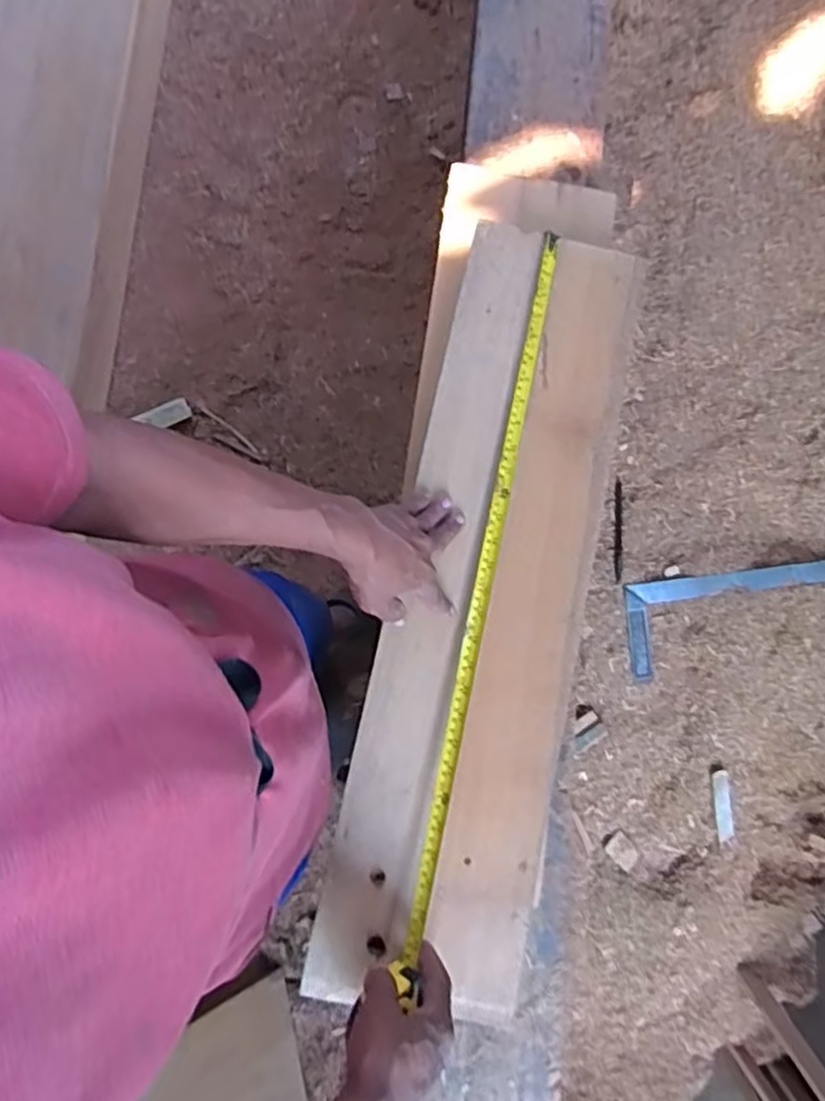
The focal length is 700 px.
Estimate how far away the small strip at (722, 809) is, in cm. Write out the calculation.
Opposite edges: (717, 763), (726, 845)
Physical span: about 11.5 cm
Span in the image = sqrt((726 - 717)^2 + (845 - 763)^2) = 82 px
Depth = focal length * physical span / span in the image = 700 * 11.5 / 82 = 98.2 cm
